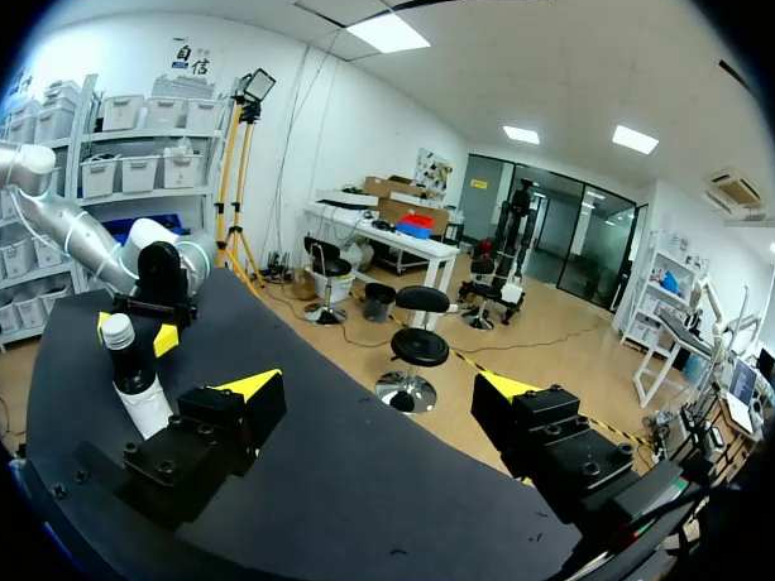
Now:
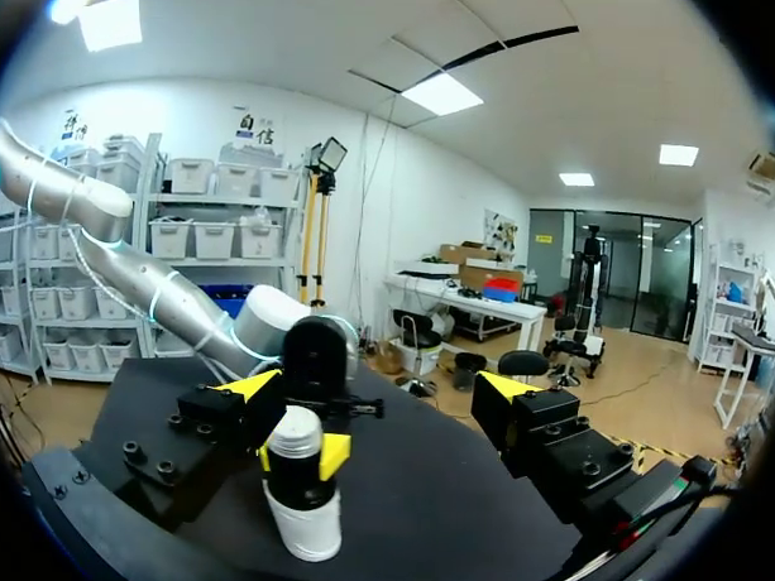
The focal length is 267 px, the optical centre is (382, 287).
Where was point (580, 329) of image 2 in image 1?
[500, 275]
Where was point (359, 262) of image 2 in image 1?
[280, 189]
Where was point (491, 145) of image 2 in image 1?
[434, 87]
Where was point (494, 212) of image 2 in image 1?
[429, 151]
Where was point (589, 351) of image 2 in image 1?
[505, 298]
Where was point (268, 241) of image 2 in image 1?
[189, 171]
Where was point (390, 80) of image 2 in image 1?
[335, 14]
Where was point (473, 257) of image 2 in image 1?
[398, 191]
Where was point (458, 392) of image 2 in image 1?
[367, 321]
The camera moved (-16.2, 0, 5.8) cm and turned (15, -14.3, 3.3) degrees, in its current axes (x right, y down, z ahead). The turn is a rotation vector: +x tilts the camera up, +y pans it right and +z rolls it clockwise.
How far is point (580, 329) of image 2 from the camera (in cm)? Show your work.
Match in image 1: (500, 275)
Lens distortion: too large to triangulate
Depth by eye ≈ 214.1 cm
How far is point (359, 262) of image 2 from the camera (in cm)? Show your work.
Match in image 1: (280, 189)
Lens distortion: too large to triangulate
Depth by eye ≈ 254.2 cm
